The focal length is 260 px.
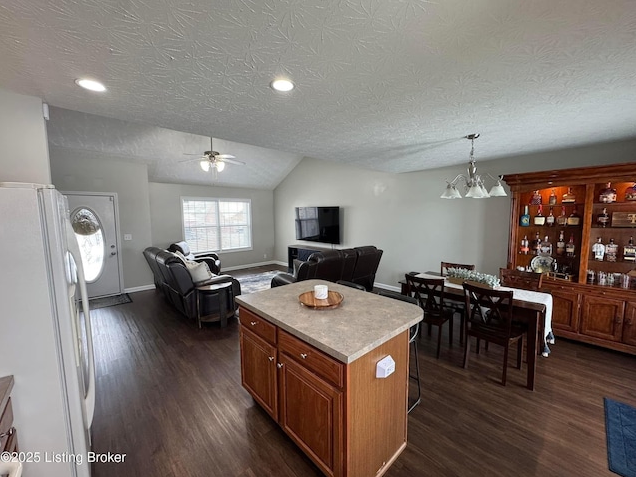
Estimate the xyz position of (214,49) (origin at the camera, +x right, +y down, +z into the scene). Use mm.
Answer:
(-534, -976, 1360)

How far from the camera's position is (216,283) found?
379cm

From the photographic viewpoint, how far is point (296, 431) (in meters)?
1.67

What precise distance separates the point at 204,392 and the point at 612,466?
2993 mm

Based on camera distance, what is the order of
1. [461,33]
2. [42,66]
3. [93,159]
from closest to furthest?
1. [461,33]
2. [42,66]
3. [93,159]

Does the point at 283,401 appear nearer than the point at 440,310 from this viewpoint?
Yes

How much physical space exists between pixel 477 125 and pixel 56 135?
20.0ft

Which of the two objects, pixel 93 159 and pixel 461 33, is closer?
pixel 461 33

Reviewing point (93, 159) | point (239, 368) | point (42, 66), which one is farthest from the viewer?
point (93, 159)

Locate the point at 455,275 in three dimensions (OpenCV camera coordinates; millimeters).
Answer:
(1668, 447, 3180)

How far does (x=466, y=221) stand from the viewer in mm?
4475

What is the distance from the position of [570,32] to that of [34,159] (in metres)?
3.32

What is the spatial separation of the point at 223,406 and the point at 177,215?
18.6 ft

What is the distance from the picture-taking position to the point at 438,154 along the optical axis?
144 inches

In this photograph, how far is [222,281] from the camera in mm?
3847

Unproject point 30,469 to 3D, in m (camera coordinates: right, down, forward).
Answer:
(-1.18, 0.95, 1.08)

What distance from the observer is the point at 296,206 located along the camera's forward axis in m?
7.66

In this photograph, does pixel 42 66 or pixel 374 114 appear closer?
pixel 42 66

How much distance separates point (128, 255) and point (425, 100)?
6.06m

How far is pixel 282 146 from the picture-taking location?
3.35 meters

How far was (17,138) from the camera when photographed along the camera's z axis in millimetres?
1846

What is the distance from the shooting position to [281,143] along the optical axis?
319 centimetres

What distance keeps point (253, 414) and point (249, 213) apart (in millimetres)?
6506
